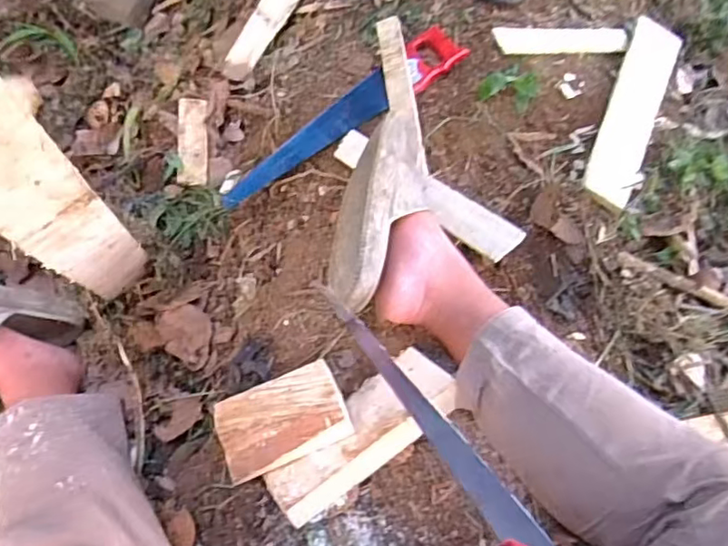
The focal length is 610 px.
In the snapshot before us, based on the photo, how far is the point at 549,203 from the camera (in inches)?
34.16

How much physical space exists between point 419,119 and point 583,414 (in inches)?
20.60

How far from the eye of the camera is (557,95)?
101.3 centimetres

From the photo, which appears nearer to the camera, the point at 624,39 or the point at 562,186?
the point at 562,186

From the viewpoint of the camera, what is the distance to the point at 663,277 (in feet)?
2.855

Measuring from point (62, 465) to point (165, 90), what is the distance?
2.701ft

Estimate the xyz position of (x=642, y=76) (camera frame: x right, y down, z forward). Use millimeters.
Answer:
(490, -346, 1067)

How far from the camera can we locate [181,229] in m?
1.033

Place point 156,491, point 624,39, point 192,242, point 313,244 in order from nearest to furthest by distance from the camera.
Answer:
point 156,491 → point 313,244 → point 192,242 → point 624,39

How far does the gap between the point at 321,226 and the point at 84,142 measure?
0.613 metres

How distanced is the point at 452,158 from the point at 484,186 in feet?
0.220

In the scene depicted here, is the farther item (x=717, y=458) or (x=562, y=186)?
(x=562, y=186)

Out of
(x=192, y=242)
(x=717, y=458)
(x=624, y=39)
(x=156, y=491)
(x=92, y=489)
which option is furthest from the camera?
(x=624, y=39)

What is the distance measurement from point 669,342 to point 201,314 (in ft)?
2.174

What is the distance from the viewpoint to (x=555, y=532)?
644 millimetres

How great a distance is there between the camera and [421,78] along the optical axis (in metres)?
0.984

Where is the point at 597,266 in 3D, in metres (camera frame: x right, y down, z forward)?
(0.325, -0.009, 0.844)

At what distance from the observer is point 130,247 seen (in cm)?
83.6

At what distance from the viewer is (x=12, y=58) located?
133.1cm

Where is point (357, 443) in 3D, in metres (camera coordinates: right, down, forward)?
(-0.007, 0.183, 0.653)

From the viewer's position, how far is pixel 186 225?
1.031m

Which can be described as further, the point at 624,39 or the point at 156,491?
the point at 624,39

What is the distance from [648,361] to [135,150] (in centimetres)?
92.5
